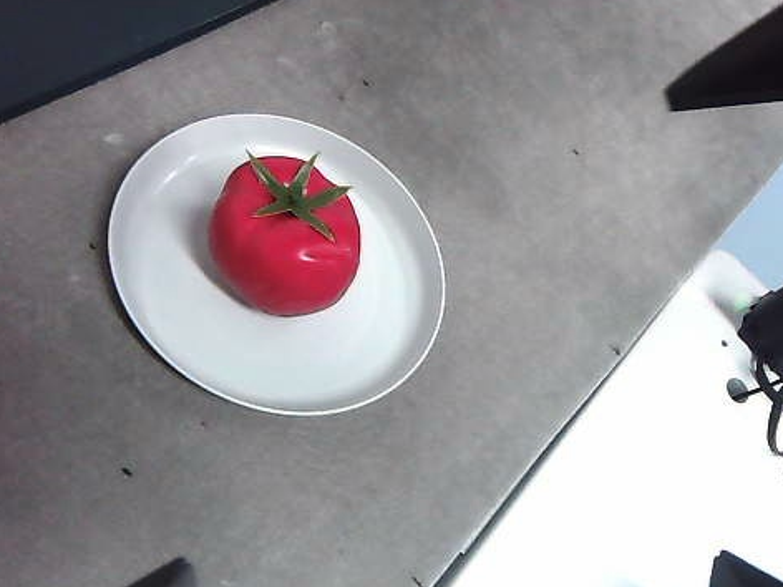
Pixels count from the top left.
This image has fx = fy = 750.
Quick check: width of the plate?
About 187 millimeters
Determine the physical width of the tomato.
About 76 millimeters
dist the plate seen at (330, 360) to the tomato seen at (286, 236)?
About 80 millimeters
